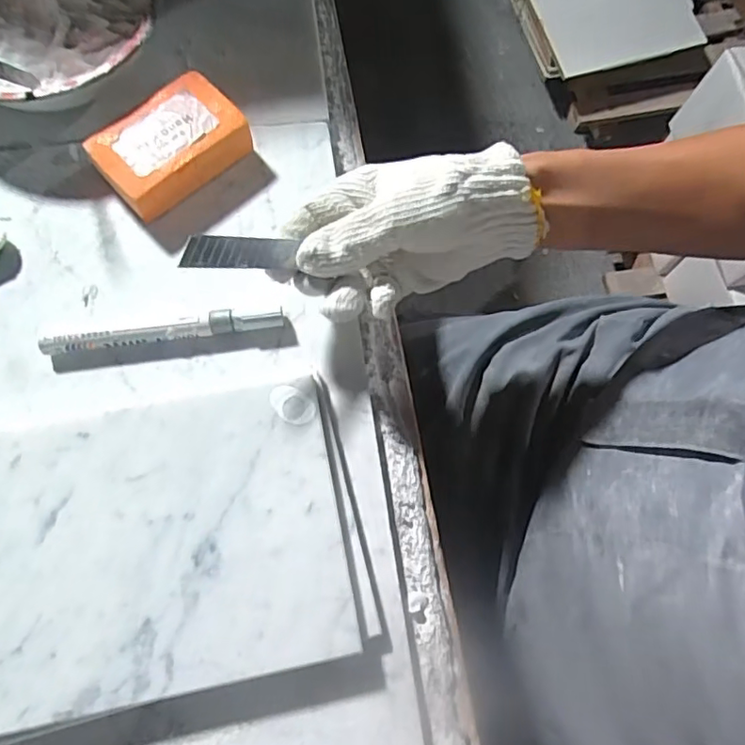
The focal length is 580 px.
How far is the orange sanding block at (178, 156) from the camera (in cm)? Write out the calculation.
Opposite edges: (111, 187), (231, 102)
True size across the view ≈ 10.0 cm
Size in the image = sqrt((231 - 111)^2 + (187 - 102)^2) = 147 px
Distance from the camera = focal length * true size / size in the image = 580 * 10.0 / 147 = 39.5 cm
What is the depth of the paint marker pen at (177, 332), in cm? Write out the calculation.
Opposite edges: (38, 347), (284, 313)
True size across the view ≈ 15.3 cm
Size in the image = sqrt((284 - 38)^2 + (347 - 313)^2) = 248 px
Distance from the camera = focal length * true size / size in the image = 580 * 15.3 / 248 = 35.8 cm
